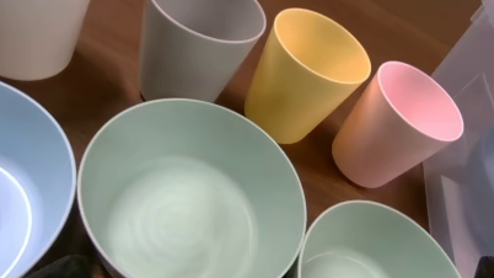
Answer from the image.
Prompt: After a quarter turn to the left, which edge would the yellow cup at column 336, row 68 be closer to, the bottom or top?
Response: Top

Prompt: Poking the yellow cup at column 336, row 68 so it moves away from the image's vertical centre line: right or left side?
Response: Left

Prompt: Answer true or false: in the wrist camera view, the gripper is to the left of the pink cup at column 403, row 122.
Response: True

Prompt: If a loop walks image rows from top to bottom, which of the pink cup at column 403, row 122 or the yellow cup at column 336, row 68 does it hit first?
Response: The yellow cup

